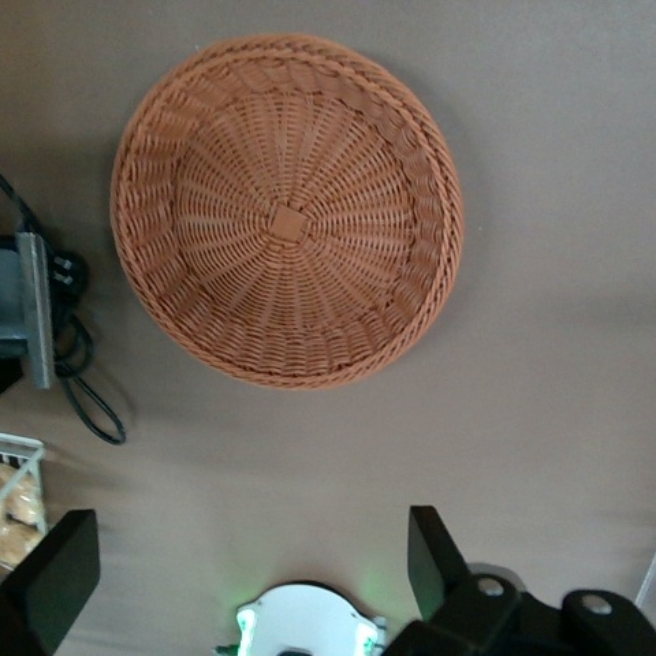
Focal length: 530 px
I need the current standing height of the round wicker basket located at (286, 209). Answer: about 0.057 meters
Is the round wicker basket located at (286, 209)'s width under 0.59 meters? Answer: yes
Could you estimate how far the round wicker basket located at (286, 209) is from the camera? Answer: about 0.473 meters
